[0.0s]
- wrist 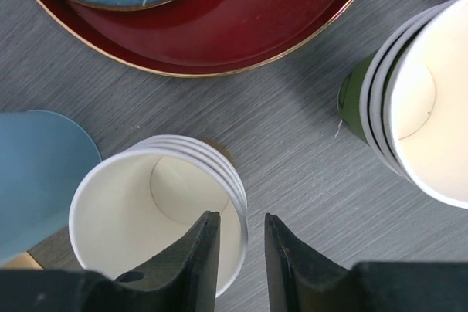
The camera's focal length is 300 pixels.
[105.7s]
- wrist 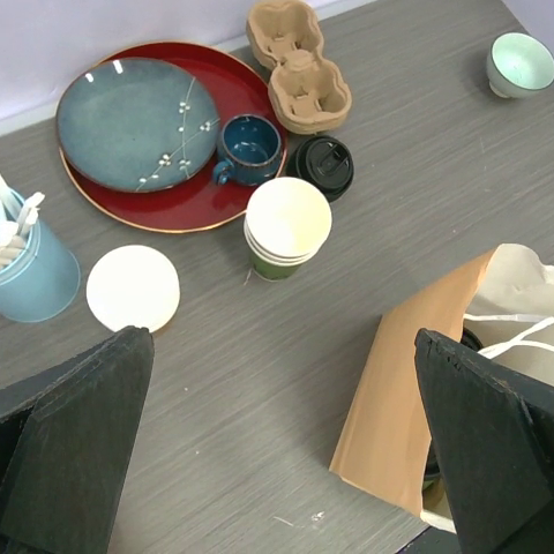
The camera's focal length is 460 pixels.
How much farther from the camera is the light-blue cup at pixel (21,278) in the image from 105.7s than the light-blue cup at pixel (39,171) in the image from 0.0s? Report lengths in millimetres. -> 227 millimetres
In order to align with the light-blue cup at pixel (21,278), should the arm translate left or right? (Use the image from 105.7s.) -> left
